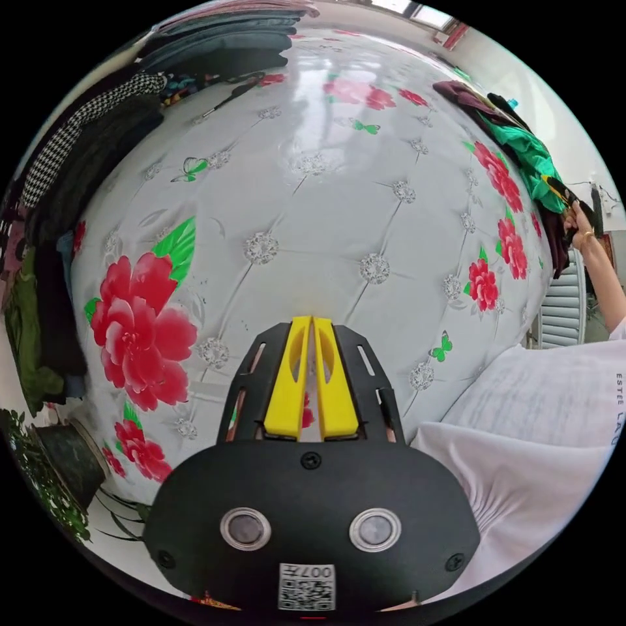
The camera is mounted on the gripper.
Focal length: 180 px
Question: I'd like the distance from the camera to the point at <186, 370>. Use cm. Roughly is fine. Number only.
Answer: 17

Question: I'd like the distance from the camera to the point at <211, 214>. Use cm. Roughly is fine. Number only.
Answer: 17

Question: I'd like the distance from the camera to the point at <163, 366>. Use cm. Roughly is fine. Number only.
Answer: 17

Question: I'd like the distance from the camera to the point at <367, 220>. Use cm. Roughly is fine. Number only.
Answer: 18

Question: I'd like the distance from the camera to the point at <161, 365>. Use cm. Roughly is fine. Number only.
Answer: 17

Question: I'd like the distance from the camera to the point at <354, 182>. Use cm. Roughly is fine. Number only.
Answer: 18

